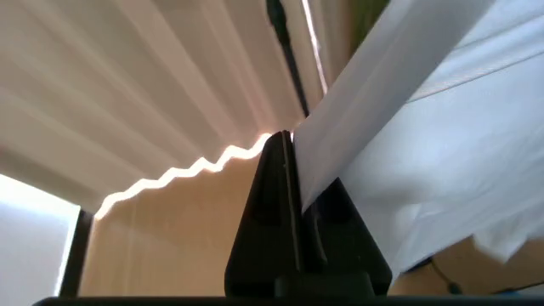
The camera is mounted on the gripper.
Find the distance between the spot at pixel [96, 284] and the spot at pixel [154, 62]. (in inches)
43.8 inches

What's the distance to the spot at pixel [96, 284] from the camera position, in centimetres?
129.2 centimetres

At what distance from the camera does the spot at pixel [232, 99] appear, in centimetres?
98.2 centimetres

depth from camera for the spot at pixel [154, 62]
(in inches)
32.0 inches

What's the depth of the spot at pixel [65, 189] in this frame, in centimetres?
132.2 centimetres

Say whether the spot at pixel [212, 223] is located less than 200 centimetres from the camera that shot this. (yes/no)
yes

